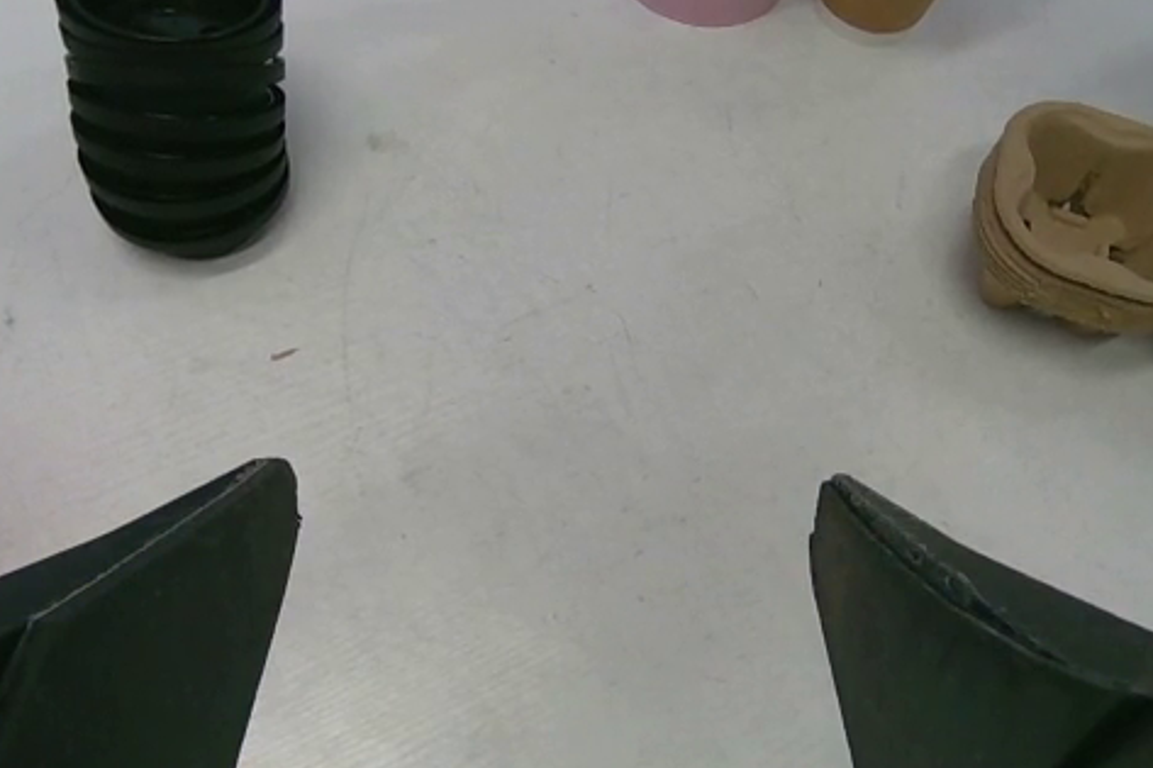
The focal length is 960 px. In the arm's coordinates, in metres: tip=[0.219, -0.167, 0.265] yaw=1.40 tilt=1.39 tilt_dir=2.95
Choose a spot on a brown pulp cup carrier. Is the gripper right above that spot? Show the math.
Brown pulp cup carrier: at (1105, 223)
Going straight down, the gripper lands at: (507, 733)
Offset right in the picture ≈ 0.288 m
Offset up in the picture ≈ 0.244 m
Picture right, in the arm's axes = (cos(yaw), sin(yaw)) = (cos(1.40), sin(1.40)) = (0.170, 0.985)
Picture up, in the arm's axes = (-sin(yaw), cos(yaw)) = (-0.985, 0.170)
Move = offset right * picture right + offset up * picture up = 0.288 * (0.170, 0.985) + 0.244 * (-0.985, 0.170) = (-0.191, 0.325) m
Goal = tip + move = (0.219, -0.167) + (-0.191, 0.325) = (0.028, 0.158) m
Distance to move = sqrt((-0.191)^2 + 0.325^2) = 0.377 m
Lined up (within 0.02 m)? 0.377 >= 0.02, so no
